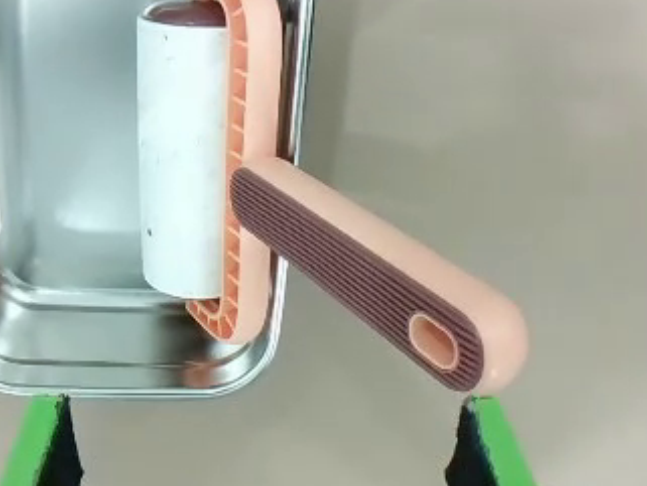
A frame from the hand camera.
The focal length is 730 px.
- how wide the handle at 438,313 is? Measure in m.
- about 0.024 m
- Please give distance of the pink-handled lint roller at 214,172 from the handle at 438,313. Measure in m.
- about 0.106 m
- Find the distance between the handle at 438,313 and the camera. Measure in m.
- about 0.160 m
